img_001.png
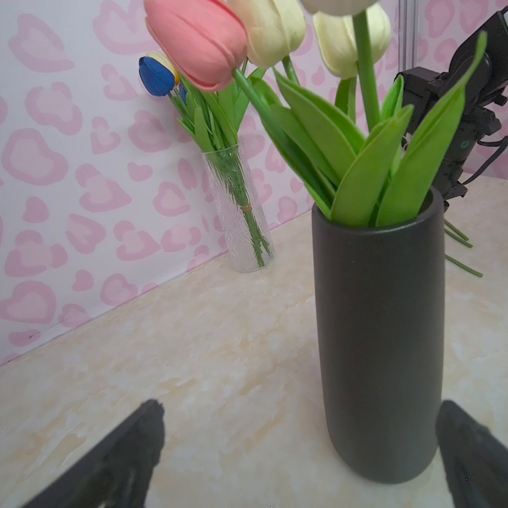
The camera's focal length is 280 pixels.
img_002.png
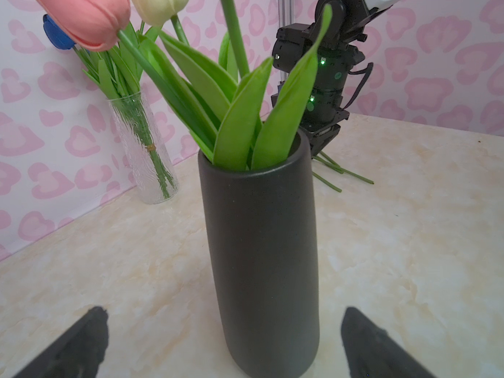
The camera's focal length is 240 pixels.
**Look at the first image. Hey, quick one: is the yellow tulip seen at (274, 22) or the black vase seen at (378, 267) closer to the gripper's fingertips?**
black vase

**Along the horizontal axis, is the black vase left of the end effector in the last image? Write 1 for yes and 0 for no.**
0

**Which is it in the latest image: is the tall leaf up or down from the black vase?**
up

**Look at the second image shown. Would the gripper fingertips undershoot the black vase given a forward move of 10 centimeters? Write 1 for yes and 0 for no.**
0

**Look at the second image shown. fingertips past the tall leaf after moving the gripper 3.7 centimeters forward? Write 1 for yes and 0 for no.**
0

